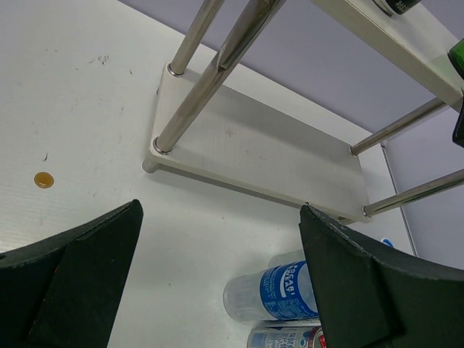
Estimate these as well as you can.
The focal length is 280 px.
Horizontally, the can at column 268, row 337 is offset from the gripper to the right.
The can at column 268, row 337 lies at roughly 15 in from the camera.
